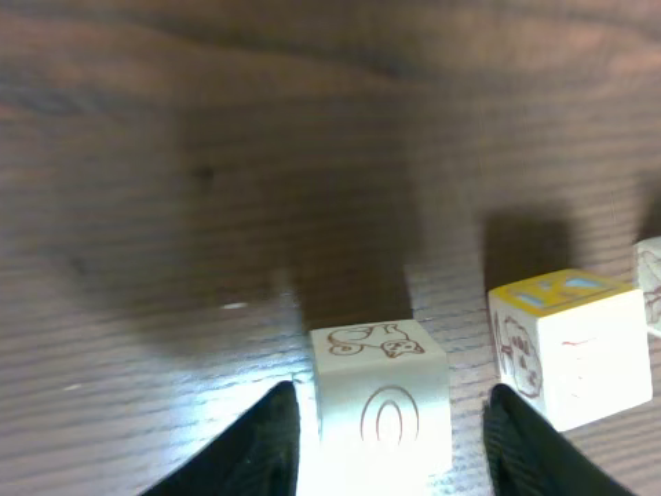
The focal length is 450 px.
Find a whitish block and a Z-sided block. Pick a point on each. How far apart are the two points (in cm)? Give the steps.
Whitish block: pixel (382, 363), depth: about 9.9 cm
Z-sided block: pixel (569, 325), depth: about 10.8 cm
Difference in the image plane: about 4.6 cm
Depth difference = 10.8 - 9.9 = 0.9 cm
Distance = sqrt(difference in the image plane^2 + depth difference^2) = sqrt(4.6^2 + 0.9^2) = 4.7 cm
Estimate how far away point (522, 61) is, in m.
0.129
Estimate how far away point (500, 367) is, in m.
0.136
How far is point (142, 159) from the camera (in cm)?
11.0
